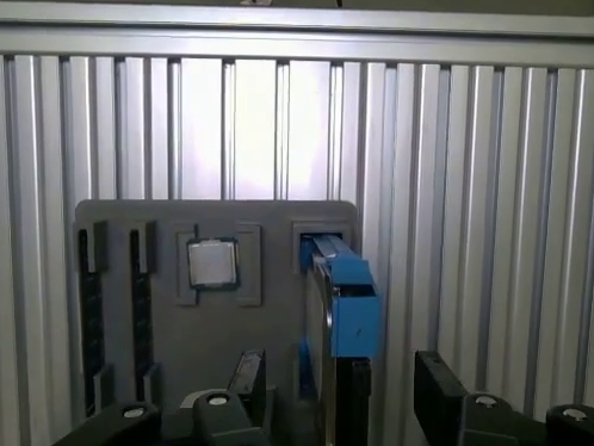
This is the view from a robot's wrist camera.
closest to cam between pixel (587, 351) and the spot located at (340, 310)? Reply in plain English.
Of pixel (587, 351) and the spot located at (340, 310), nearest the camera position is the spot located at (340, 310).
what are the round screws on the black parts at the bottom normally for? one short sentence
They fasten parts together.
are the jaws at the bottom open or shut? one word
Open
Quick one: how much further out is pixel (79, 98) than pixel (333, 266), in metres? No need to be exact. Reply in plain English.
The distance from the camera to pixel (79, 98) exceeds that to pixel (333, 266) by 0.13 m.
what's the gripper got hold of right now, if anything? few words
nothing that I can see
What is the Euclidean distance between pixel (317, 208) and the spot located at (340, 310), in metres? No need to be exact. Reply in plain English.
From pixel (317, 208) to the spot located at (340, 310) it is 0.16 m.
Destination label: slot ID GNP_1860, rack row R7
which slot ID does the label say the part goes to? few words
GNP_1860
